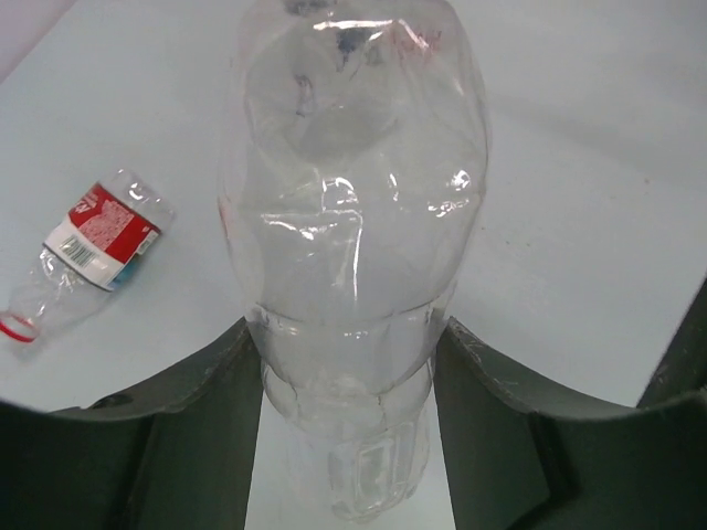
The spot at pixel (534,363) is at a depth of 27.3 cm.
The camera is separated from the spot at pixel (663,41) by 32.4 cm.
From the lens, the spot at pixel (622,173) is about 29.8 cm away.
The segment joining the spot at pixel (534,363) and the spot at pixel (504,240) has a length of 8.6 cm.
